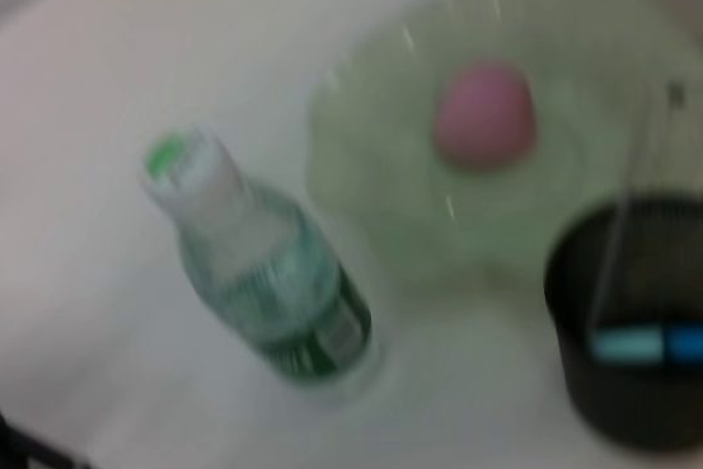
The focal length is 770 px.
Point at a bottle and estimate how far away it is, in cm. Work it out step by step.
Pixel: (259, 265)
Opposite edges: (210, 309), (308, 218)
Size in pixels = √((308 - 210)² + (309 - 218)²) = 134 px
Actual size ≈ 5.8 cm
Distance = focal length × actual size / size in pixels = 770 × 5.8 / 134 = 33.3 cm
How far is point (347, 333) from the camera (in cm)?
36.3
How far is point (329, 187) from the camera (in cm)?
45.3
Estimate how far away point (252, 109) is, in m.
0.56
